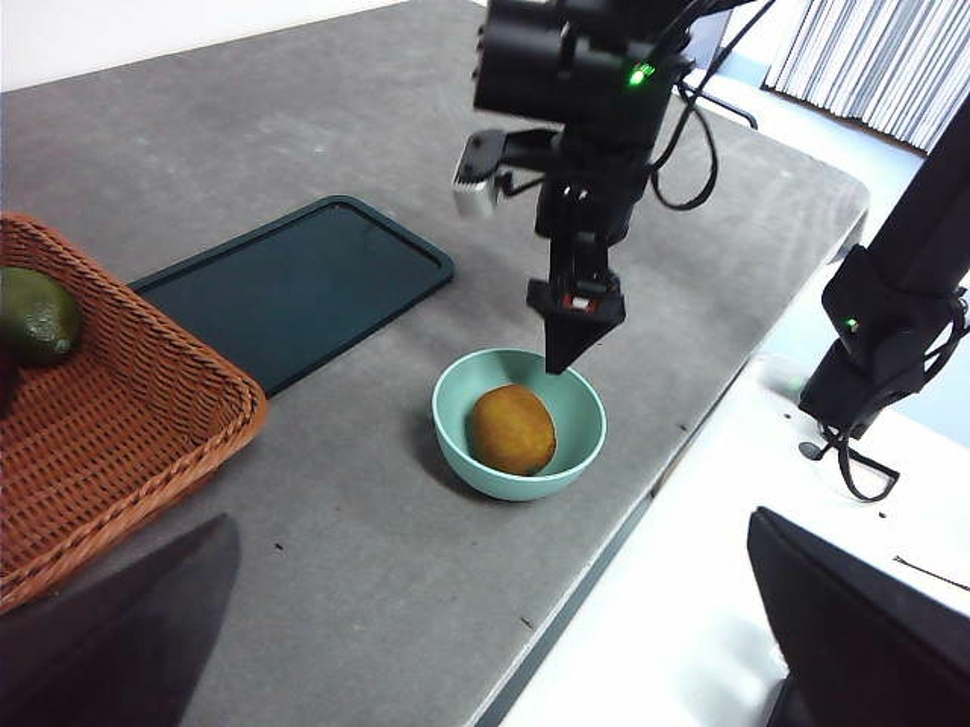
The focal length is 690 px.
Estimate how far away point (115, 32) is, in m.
0.803
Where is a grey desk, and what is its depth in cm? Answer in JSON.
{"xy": [229, 137], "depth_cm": 75.0}
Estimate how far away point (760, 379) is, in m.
0.610
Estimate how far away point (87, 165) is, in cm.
67.0
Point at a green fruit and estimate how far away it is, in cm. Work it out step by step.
Pixel: (32, 315)
Edge pixels: (42, 273), (42, 365)
Size in the image = 365 − 273 = 92 px
Real size ≈ 6.3 cm
Depth = focal length × real size / size in the image = 690 × 6.3 / 92 = 47.2 cm
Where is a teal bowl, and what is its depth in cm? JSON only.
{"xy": [455, 449], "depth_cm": 44.0}
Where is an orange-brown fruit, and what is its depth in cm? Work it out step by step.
Pixel: (513, 427)
Edge pixels: (469, 430), (553, 430)
Size in the image = 553 − 469 = 84 px
Real size ≈ 5.9 cm
Depth = focal length × real size / size in the image = 690 × 5.9 / 84 = 48.5 cm
